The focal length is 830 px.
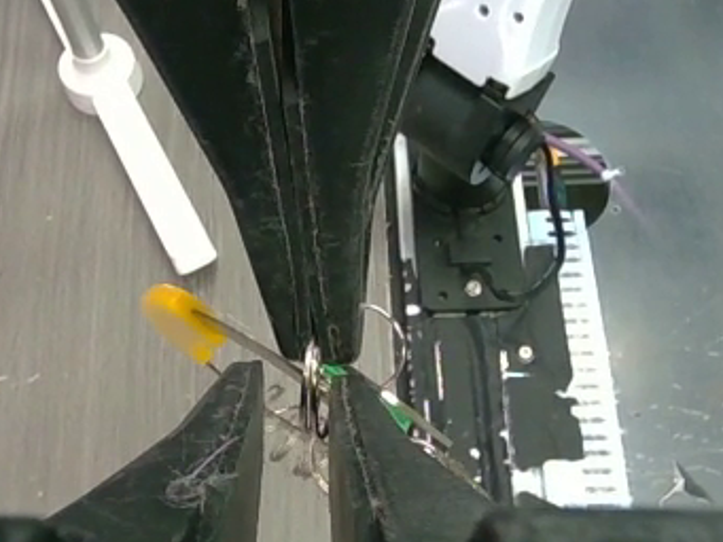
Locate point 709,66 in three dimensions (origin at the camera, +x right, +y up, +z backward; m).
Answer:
(0.257, 0.151, -0.634)

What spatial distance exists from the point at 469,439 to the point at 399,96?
0.431 m

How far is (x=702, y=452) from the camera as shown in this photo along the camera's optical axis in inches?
20.45

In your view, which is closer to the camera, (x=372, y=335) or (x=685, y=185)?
(x=372, y=335)

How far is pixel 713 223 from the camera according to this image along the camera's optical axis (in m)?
0.582

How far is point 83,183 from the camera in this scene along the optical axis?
1.940 ft

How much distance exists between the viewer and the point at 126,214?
0.582 metres

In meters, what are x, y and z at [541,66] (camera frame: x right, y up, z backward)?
(0.095, 0.108, -0.449)

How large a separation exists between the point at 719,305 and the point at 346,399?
19.52 inches

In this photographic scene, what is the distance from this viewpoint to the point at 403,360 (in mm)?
540

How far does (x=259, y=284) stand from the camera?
5.08 inches

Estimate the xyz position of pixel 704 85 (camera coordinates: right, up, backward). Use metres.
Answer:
(0.251, 0.136, -0.628)

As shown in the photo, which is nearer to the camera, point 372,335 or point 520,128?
point 520,128

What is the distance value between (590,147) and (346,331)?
0.506 m

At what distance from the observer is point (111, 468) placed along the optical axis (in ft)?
1.675

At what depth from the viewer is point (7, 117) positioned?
61.3 cm

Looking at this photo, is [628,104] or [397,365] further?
[628,104]

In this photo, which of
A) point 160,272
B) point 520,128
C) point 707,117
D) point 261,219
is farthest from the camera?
point 707,117

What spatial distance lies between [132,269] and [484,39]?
28.2 centimetres

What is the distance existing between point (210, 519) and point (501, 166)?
41.8 centimetres

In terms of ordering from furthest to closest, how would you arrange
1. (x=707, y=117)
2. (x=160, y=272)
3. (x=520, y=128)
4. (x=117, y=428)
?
1. (x=707, y=117)
2. (x=160, y=272)
3. (x=117, y=428)
4. (x=520, y=128)

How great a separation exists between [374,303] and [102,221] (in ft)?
0.661

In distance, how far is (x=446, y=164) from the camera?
486 mm
